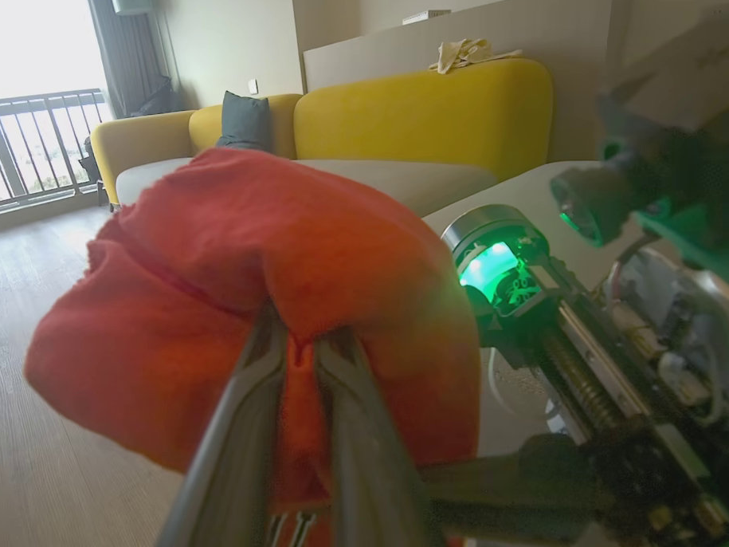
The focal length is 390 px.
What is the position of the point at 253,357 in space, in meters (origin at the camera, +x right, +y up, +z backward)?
(-0.023, -0.018, -0.080)

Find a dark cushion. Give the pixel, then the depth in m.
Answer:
(245, 120), 1.808 m

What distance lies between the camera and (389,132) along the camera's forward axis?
56.77 inches

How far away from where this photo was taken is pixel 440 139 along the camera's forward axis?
1325 millimetres

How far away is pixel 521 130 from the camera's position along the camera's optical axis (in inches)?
48.23

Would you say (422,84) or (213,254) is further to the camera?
(422,84)

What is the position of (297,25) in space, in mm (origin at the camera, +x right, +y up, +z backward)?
(-349, 1308, -1968)

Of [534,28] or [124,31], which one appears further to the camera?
[124,31]

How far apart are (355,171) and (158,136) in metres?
1.728

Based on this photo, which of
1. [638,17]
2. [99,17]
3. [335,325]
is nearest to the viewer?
[335,325]

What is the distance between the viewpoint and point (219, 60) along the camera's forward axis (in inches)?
96.63

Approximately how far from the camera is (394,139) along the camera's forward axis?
4.711ft

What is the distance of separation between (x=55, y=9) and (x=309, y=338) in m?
3.906

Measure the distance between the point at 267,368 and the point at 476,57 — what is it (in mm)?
1482

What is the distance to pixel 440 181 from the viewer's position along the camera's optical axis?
3.689 feet

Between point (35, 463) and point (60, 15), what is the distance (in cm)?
340.1

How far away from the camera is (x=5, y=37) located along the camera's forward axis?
2.331 meters

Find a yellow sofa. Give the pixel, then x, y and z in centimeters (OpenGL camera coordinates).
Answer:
(427, 105), at (20.8, 56.4, -132.3)

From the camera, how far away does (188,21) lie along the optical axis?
2533 mm
